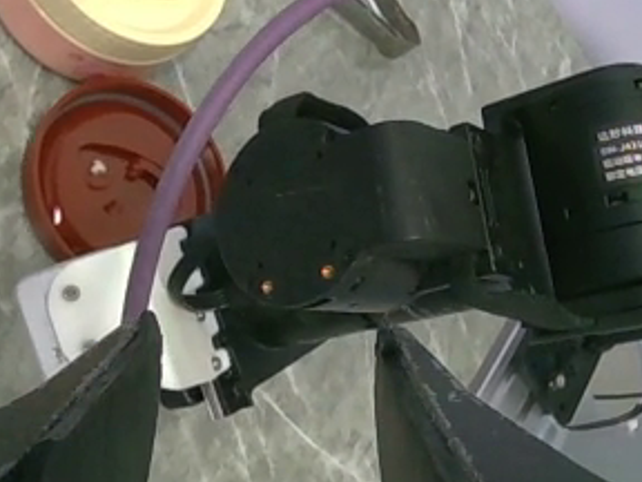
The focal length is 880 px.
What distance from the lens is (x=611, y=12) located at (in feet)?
2.81

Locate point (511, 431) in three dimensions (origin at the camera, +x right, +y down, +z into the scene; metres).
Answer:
(0.021, 0.021, 0.096)

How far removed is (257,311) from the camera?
347mm

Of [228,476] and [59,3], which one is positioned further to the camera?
[228,476]

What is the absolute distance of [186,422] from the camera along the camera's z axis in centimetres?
46.4

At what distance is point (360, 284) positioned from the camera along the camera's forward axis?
253 millimetres

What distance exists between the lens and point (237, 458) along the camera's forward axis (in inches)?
18.86

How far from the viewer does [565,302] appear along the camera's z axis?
28.2cm

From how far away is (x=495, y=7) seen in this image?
762mm

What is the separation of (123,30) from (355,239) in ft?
0.77

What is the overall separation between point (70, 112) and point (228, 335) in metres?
0.17

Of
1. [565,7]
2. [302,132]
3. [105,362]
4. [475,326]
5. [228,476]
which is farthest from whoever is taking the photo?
[565,7]

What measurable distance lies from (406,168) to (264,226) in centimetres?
4.8

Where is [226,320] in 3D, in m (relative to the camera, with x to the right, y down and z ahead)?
(-0.038, 0.032, 0.349)

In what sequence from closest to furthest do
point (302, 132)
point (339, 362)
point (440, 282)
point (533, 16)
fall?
point (302, 132) → point (440, 282) → point (339, 362) → point (533, 16)

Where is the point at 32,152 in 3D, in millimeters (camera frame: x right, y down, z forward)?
(-143, -44, 428)

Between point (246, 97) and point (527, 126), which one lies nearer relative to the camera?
point (527, 126)

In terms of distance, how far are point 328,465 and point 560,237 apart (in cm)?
28.4

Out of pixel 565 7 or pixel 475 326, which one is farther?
pixel 565 7

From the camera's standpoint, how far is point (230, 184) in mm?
269

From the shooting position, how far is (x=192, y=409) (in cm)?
46.9

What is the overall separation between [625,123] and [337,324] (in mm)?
129

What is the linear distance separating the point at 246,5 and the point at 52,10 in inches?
7.06
